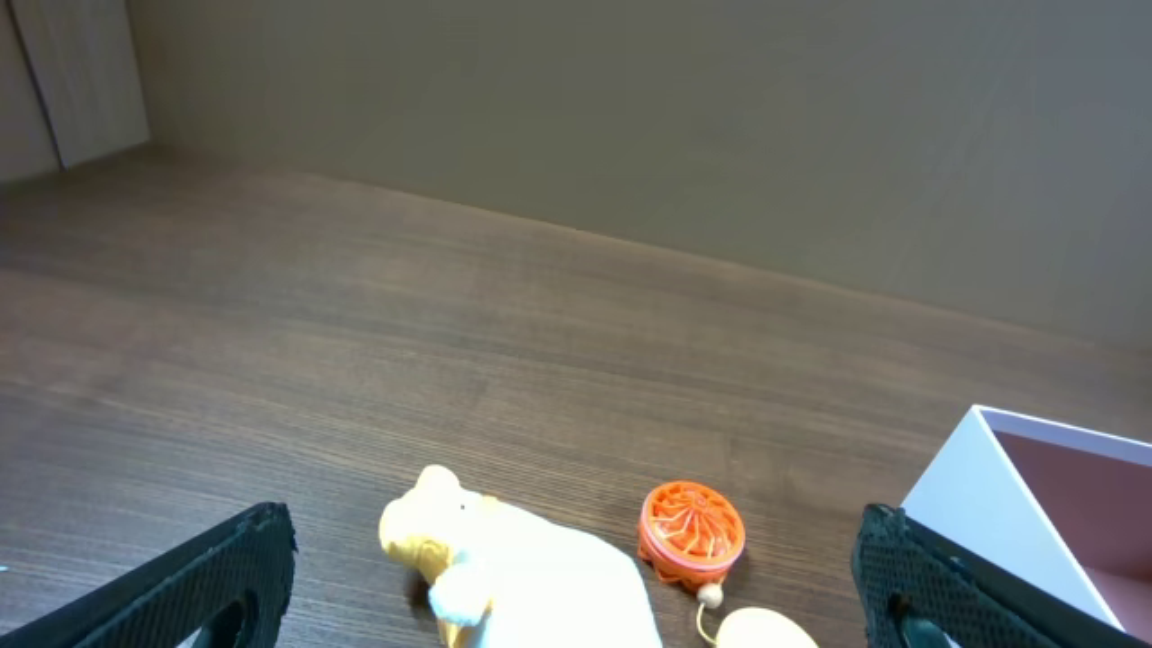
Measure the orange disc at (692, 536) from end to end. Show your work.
True size ≈ 5.1 cm
Opposite edges: (639, 518), (740, 552)
Size in the image = √((740 - 639)² + (552 - 518)²) = 107 px
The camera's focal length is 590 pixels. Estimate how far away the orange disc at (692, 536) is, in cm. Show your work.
Depth = focal length · true size / size in the image = 590 · 5.1 / 107 = 28.1 cm
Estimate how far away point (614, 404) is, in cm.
39.6
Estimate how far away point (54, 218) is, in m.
0.478
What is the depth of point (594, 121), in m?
0.568
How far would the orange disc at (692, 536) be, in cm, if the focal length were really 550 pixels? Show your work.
Depth = focal length · true size / size in the image = 550 · 5.1 / 107 = 26.2 cm
